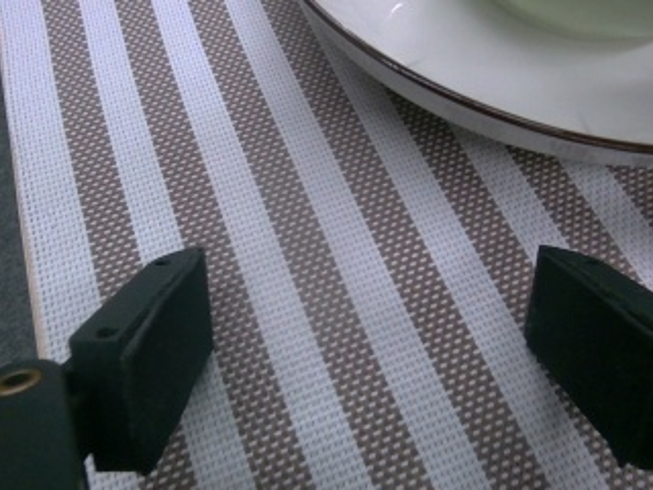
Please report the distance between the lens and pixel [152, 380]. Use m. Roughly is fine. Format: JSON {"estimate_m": 0.07}
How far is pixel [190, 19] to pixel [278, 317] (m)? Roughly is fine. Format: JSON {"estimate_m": 0.10}
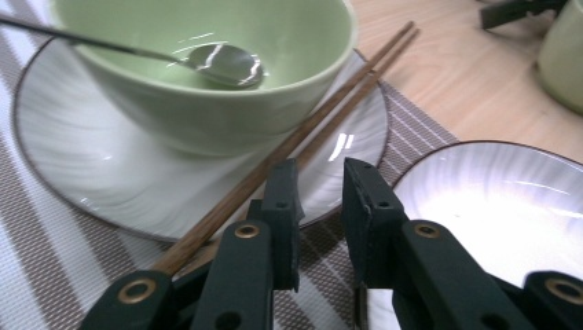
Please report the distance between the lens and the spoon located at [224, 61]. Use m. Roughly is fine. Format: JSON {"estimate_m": 0.18}
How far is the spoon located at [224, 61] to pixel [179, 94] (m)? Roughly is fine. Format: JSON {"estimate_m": 0.10}
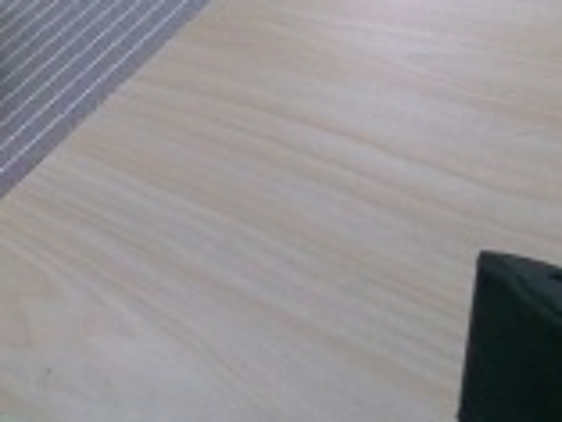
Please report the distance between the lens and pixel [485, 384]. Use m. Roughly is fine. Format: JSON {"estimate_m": 0.10}
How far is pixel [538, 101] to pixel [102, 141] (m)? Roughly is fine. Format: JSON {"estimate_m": 0.17}
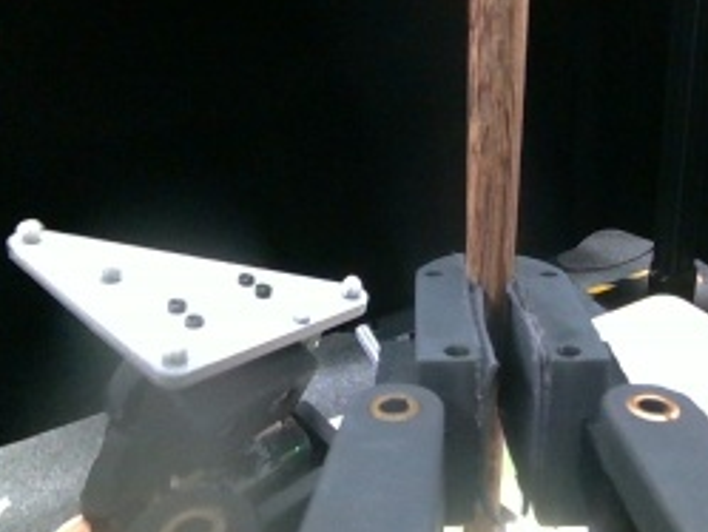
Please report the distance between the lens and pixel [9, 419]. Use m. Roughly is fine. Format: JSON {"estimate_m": 1.31}
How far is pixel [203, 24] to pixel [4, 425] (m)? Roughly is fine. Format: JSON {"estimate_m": 0.88}
